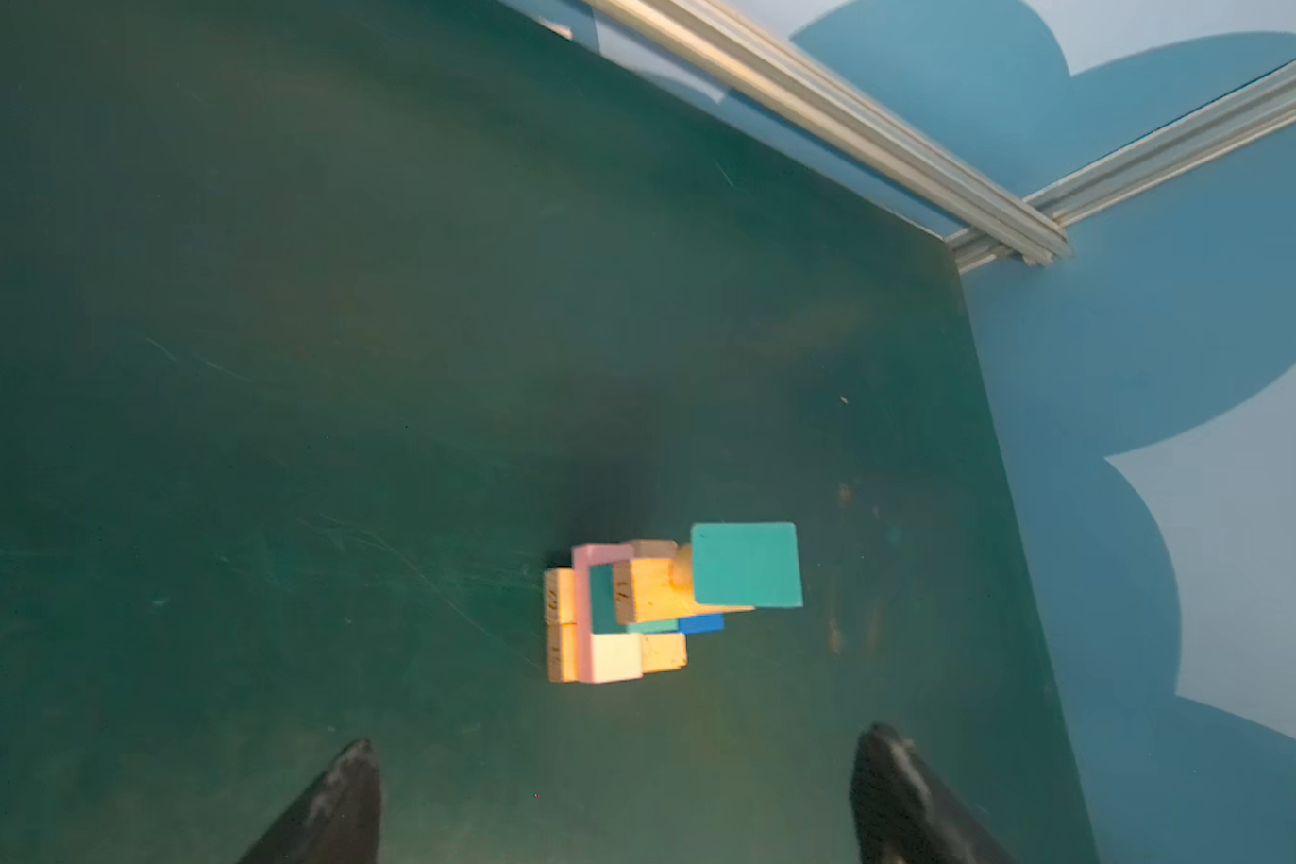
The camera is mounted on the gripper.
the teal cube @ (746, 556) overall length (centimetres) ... 4.3
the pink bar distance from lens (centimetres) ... 30.8
